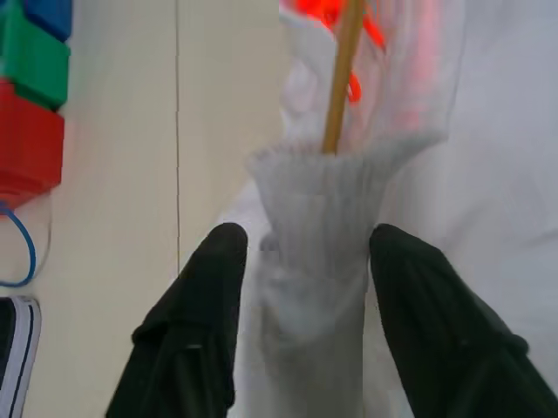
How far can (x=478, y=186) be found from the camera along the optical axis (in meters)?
0.170

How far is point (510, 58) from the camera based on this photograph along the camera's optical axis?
7.10 inches

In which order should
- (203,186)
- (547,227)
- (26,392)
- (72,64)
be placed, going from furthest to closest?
(72,64), (26,392), (203,186), (547,227)

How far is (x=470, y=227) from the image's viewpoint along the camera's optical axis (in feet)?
0.545

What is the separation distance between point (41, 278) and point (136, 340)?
41.3 cm

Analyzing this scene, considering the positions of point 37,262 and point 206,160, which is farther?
point 37,262

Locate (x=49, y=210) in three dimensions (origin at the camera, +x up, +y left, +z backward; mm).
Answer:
(1, 283, -424)

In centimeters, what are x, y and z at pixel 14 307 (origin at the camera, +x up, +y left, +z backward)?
(-10.5, 28.3, -36.6)

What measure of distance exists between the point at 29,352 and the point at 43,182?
19.4 cm

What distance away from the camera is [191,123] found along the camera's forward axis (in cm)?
31.9

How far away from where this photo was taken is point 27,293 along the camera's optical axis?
405 millimetres

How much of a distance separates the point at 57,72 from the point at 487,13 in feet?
1.706

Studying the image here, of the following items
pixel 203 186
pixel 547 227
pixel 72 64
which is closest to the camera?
pixel 547 227

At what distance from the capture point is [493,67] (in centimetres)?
18.2

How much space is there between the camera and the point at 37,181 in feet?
1.341

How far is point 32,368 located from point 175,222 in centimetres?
24.8

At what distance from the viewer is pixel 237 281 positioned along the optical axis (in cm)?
8.0

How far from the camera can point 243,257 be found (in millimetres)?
90

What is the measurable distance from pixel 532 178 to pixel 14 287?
528 mm

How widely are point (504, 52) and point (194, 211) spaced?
232mm

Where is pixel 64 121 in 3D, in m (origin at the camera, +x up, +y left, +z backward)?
(0.122, 0.288, -0.463)

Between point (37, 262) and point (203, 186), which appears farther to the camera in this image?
point (37, 262)
